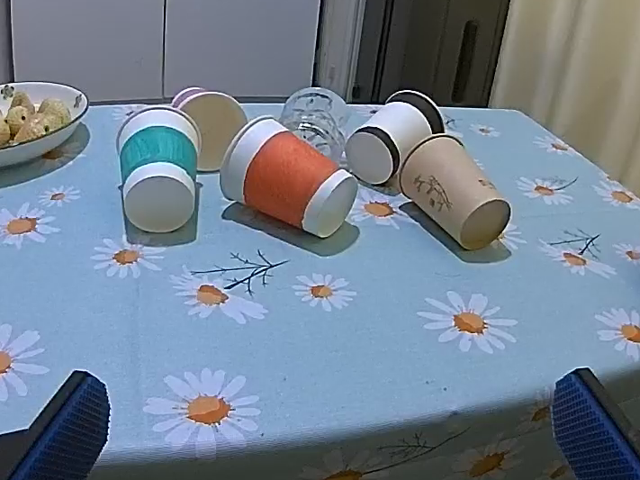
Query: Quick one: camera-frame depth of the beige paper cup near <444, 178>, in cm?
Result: 44.9
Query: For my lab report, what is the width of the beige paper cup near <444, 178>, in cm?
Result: 5.7
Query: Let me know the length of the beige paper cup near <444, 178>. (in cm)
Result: 10.4
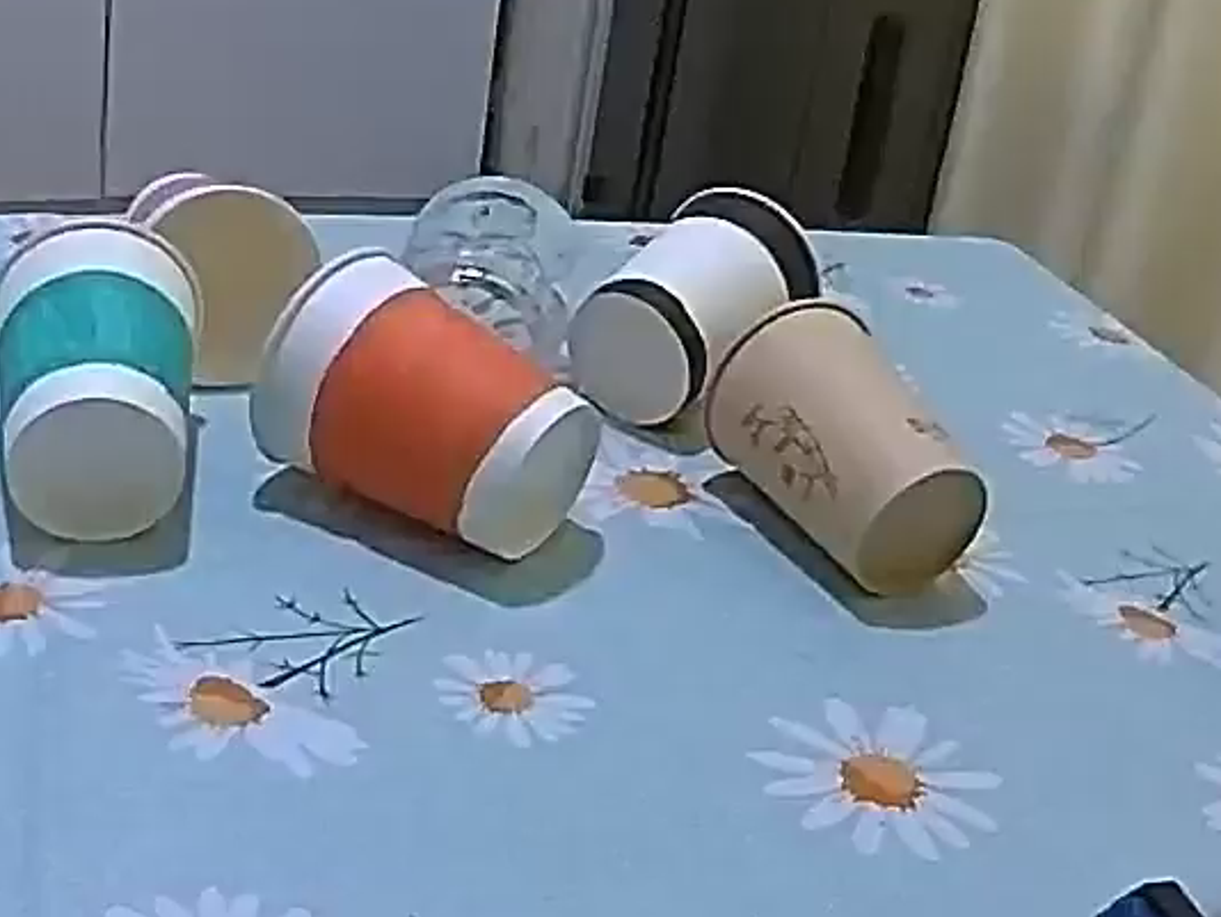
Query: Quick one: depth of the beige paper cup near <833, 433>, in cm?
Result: 44.5
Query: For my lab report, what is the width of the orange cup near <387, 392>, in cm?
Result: 6.4
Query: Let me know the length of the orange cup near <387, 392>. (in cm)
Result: 10.7
